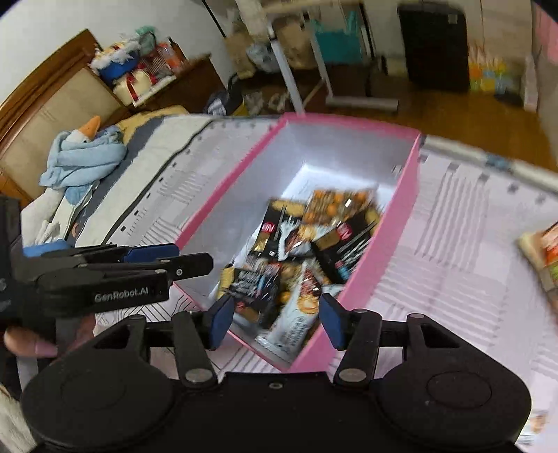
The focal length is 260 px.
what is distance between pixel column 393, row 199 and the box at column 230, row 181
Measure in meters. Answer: I'd say 0.204 meters.
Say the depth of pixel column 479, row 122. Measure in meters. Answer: Roughly 0.858 meters.
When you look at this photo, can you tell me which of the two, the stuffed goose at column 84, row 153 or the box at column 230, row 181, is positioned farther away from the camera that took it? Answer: The stuffed goose is further.
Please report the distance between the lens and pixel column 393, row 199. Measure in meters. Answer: It's roughly 0.220 meters from the lens.
